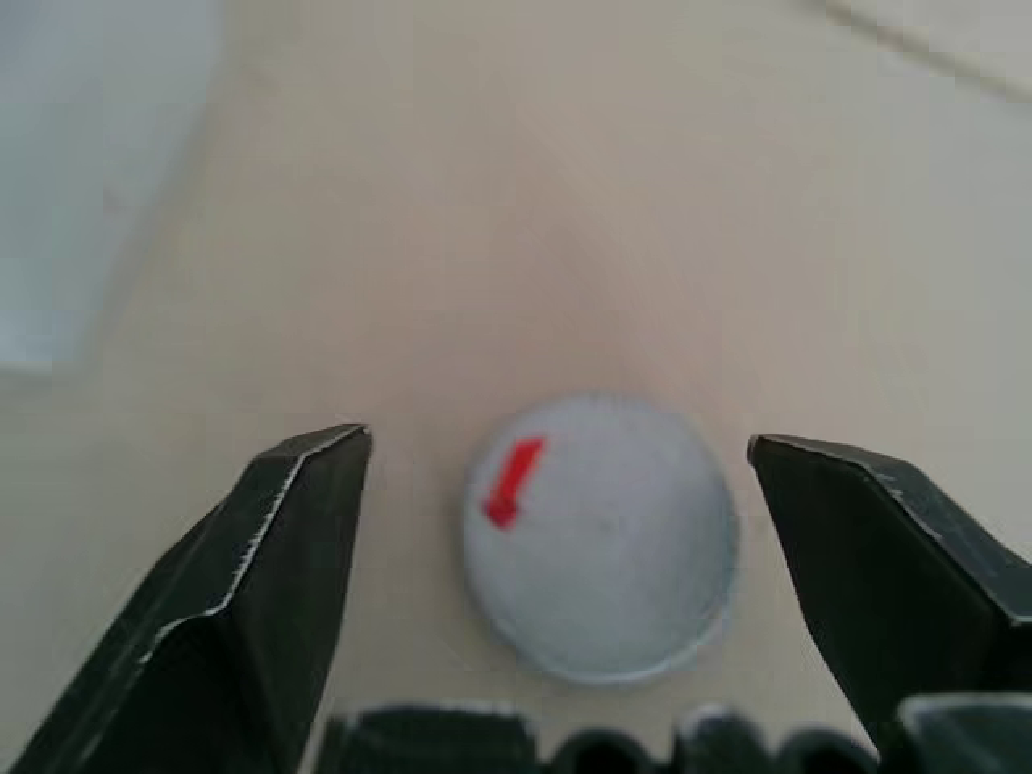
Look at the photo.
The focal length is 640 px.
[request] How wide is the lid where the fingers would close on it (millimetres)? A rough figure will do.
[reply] The lid has a width of 47 millimeters.
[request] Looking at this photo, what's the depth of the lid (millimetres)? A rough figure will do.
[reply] The scene depth at the lid is 109 millimeters.
